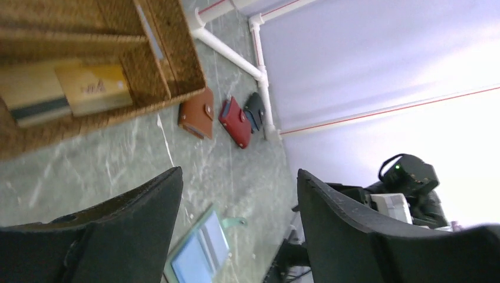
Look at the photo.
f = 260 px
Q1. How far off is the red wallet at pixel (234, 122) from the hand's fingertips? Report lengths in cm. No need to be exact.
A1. 43 cm

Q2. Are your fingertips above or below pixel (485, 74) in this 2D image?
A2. below

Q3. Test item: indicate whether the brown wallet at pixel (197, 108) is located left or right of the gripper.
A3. left

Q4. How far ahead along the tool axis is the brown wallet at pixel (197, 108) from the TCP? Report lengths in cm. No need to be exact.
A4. 26 cm

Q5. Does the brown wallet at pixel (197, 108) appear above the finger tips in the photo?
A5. yes

